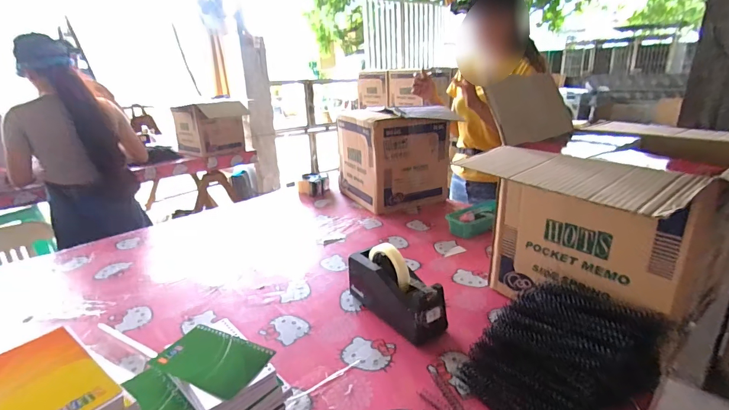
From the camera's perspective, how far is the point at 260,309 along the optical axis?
0.725 meters

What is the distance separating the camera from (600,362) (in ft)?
1.540

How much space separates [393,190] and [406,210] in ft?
0.286

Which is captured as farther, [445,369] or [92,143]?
[92,143]

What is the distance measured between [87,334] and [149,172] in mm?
1412

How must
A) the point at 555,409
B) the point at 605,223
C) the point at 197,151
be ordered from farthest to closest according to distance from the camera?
1. the point at 197,151
2. the point at 605,223
3. the point at 555,409

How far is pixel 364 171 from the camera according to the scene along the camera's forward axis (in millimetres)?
1191

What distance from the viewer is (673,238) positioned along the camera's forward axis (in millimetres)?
493

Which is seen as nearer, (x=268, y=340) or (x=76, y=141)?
(x=268, y=340)

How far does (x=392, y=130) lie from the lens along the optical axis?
1.110 meters

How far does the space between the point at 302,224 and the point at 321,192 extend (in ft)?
0.754

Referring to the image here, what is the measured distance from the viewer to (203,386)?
41.0cm

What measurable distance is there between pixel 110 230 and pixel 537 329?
1.784m

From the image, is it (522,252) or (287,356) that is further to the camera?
(522,252)

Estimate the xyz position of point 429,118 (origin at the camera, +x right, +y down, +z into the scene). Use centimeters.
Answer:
(20.1, -26.6, 114.8)

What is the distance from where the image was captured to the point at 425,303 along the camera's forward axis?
1.962 feet

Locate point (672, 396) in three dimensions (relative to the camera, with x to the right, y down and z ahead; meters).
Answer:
(1.149, 0.712, 1.396)

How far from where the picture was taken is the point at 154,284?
83.3cm

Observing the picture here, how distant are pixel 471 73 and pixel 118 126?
1440mm

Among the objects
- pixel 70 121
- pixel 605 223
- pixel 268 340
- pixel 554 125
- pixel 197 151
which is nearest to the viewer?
pixel 605 223

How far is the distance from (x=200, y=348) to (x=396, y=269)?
12.93 inches

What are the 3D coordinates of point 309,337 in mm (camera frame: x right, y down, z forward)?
(-96, 229, 647)

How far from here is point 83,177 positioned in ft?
5.192
